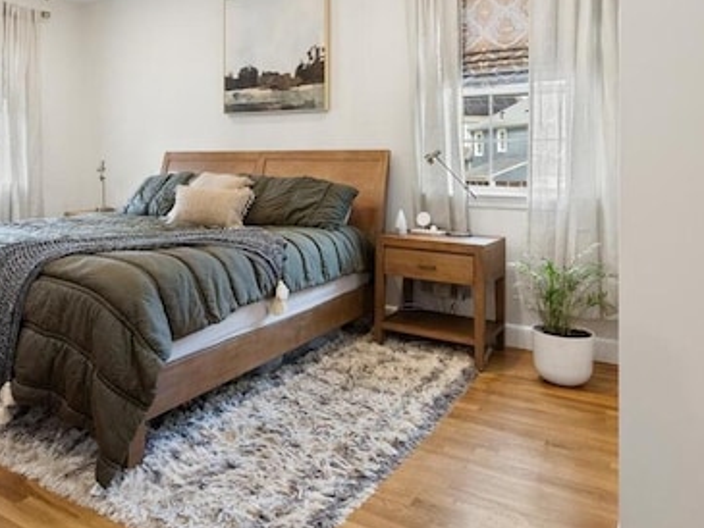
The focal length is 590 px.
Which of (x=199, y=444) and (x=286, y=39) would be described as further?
(x=286, y=39)

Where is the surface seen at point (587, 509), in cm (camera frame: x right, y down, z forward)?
(71, 76, 196)

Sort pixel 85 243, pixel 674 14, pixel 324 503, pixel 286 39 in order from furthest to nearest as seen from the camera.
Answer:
pixel 286 39 → pixel 85 243 → pixel 324 503 → pixel 674 14

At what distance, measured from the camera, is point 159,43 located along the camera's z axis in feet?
15.6

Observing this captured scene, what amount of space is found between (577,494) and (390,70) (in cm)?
277

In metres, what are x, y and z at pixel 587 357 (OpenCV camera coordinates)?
(1.12, 0.45, 3.05)

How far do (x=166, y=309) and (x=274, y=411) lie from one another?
774 millimetres

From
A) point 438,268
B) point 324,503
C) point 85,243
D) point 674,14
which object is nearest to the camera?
point 674,14

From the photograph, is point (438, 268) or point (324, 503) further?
point (438, 268)

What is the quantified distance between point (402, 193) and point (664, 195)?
8.89ft

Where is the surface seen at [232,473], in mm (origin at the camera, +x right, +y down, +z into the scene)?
(-416, 713, 2006)

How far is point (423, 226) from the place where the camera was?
3656 millimetres

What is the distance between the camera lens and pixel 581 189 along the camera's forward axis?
3.38 m

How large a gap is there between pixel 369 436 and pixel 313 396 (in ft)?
1.49

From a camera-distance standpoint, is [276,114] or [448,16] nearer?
[448,16]

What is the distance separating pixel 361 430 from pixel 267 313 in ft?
2.24

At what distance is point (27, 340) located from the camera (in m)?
2.07

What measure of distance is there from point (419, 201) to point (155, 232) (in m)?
1.71

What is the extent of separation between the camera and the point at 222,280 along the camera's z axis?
2318 mm

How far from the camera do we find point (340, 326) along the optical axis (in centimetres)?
358

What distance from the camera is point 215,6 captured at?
4.46 meters

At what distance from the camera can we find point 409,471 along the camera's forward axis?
214 centimetres

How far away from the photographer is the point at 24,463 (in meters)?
1.98
